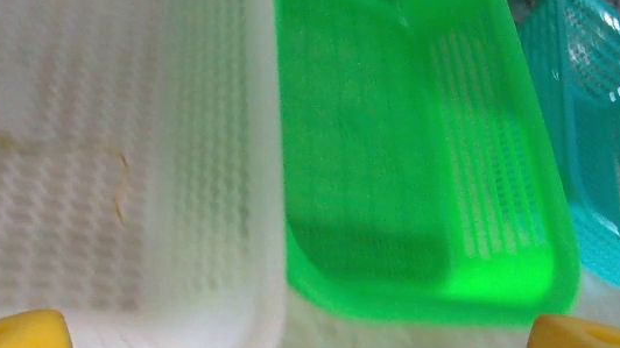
Would reaching the green basket located at (x=427, y=212) require the gripper fingertips to move farther than 50 centimeters in a straight line? Answer: No.
Judging by the image, which way, down or up, should the white basket located at (x=100, y=14) go to reach the green basket located at (x=427, y=212)? Answer: down
Going by the image alone, is the white basket located at (x=100, y=14) on the right or the left of the green basket located at (x=427, y=212)? Answer: left
